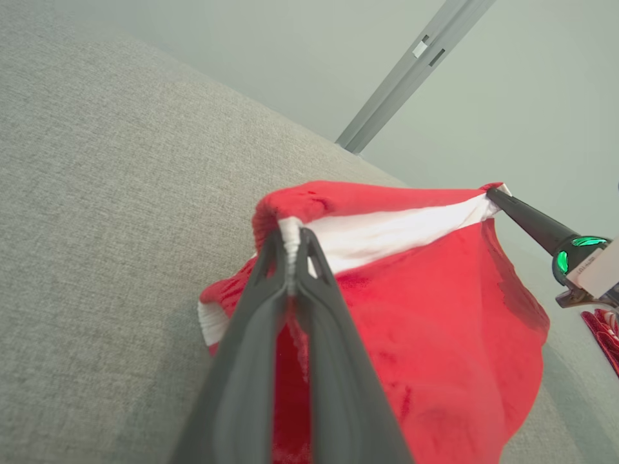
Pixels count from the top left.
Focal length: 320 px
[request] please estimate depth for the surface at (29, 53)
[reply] 178 mm
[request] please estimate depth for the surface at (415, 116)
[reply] 693 mm
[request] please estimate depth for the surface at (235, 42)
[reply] 537 mm
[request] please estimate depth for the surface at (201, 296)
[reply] 142 mm
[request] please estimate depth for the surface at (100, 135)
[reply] 168 mm
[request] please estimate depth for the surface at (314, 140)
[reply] 339 mm
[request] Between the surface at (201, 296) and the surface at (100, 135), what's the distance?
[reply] 115 mm
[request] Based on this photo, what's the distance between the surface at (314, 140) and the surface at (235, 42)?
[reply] 340 mm
